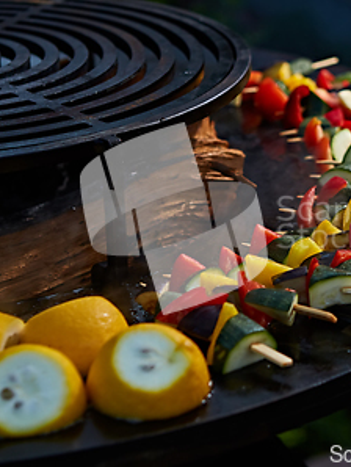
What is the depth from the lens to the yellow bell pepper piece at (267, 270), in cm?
189.0
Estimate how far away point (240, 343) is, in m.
1.589
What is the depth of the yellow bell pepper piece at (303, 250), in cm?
198.2
